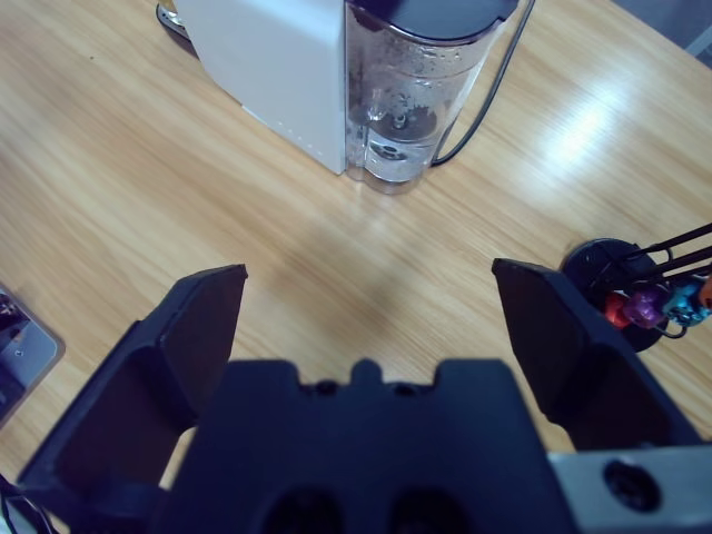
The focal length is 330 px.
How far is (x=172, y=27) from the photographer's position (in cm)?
33.2

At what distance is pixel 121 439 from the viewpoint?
66 millimetres

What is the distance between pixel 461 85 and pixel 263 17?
0.130 meters

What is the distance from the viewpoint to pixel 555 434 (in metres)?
0.274

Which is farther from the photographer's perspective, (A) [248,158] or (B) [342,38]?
(A) [248,158]

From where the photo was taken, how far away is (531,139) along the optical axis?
0.352m

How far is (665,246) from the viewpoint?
26.3 cm

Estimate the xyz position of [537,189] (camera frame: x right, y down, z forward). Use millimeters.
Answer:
(177, -96, 340)

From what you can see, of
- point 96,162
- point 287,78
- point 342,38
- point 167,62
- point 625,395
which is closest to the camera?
point 625,395

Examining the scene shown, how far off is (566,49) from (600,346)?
0.463 m

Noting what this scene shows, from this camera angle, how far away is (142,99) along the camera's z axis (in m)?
0.333

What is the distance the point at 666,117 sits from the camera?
14.63 inches

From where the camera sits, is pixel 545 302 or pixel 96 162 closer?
pixel 545 302

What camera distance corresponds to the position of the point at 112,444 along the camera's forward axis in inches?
2.50

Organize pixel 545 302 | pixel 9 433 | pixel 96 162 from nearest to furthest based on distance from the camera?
pixel 545 302
pixel 9 433
pixel 96 162

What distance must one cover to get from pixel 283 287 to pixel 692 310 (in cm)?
30.5

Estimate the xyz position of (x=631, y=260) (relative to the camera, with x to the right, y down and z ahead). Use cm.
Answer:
(25.5, -2.1, 31.5)

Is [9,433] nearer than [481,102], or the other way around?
[9,433]

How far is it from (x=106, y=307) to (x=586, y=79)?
1.815 feet

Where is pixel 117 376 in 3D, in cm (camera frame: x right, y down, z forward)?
(-5.0, 1.9, 6.6)

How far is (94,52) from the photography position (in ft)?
1.122

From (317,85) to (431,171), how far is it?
0.498 feet

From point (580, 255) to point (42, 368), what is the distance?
0.486 metres
